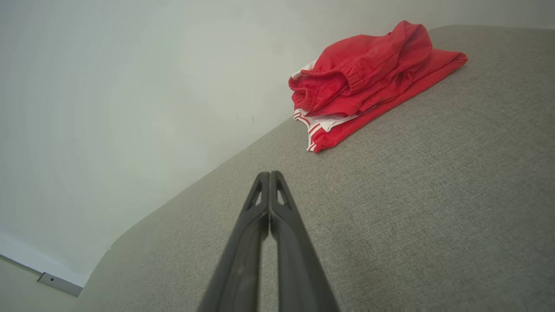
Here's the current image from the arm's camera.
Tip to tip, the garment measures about 0.22 m.
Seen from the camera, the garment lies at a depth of 0.24 m.
